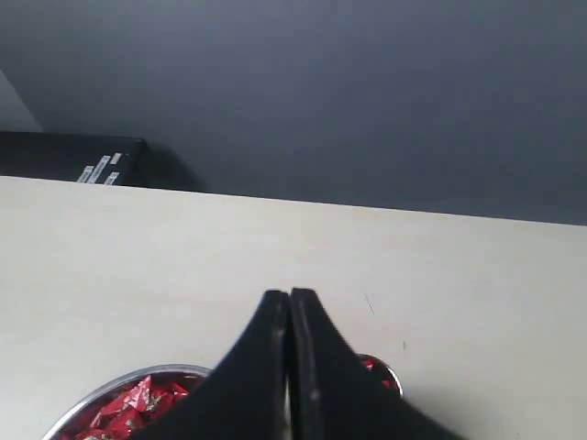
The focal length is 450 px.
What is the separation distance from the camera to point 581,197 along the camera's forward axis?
813mm

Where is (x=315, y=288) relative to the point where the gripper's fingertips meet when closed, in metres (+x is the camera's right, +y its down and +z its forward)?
(0.027, 0.066, 0.388)

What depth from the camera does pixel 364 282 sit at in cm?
50.6

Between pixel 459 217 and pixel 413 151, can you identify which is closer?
pixel 459 217

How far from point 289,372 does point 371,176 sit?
2.783ft

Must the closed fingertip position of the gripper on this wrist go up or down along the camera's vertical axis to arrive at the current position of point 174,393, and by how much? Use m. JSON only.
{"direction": "down", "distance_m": 0.146}

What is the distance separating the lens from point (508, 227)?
53.1cm

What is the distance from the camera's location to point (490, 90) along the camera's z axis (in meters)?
0.69

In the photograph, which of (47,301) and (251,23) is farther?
(251,23)

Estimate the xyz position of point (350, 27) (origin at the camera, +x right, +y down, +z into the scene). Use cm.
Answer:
(8.7, -25.8, 67.6)

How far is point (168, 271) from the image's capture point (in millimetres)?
552

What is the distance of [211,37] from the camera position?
2.556 feet

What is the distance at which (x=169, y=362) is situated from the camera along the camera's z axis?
47.3cm

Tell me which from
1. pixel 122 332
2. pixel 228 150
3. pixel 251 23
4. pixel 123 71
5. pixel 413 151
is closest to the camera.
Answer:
pixel 122 332

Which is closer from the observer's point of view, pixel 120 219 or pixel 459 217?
pixel 459 217

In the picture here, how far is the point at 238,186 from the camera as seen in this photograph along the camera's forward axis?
3.596ft

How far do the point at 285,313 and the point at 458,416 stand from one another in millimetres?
378

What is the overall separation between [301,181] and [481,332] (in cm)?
60.6

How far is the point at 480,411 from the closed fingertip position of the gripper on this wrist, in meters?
0.37

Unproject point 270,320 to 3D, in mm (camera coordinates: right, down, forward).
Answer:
(-5, 25, 96)

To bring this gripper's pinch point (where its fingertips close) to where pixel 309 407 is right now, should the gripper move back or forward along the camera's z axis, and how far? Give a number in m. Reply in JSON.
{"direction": "back", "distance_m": 0.053}

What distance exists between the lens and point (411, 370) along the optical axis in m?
0.44

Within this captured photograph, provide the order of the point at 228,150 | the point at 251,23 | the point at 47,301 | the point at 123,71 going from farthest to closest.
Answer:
the point at 228,150 → the point at 123,71 → the point at 251,23 → the point at 47,301

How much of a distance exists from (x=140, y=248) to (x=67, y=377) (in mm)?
167

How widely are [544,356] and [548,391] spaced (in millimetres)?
34

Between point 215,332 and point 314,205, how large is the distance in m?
0.20

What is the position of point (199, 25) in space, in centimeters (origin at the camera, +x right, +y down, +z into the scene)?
(-15.6, -29.6, 76.6)
